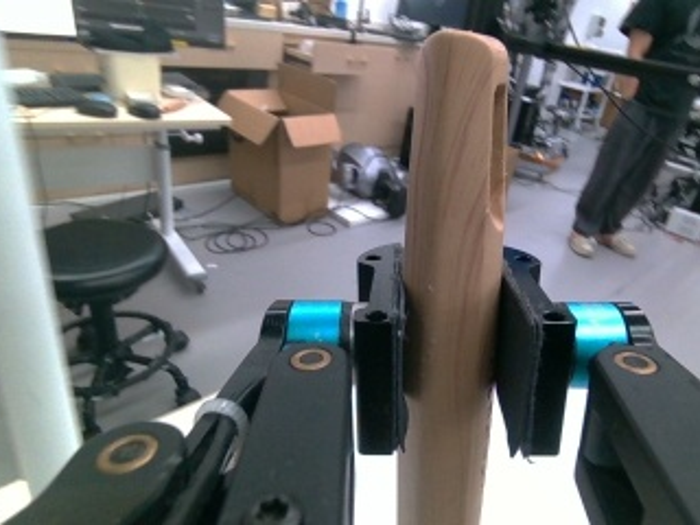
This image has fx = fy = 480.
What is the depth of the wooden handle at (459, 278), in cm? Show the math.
Actual span ≈ 1.7 cm
Endpoints: (406, 276), (500, 280)
Span in pixels = √((500 - 406)² + (280 - 276)²) = 94 px
Distance from the camera = focal length · actual span / span in pixels = 480 · 1.7 / 94 = 8.7 cm
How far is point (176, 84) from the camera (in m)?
1.65
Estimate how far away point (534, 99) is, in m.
3.63
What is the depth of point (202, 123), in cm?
140.4
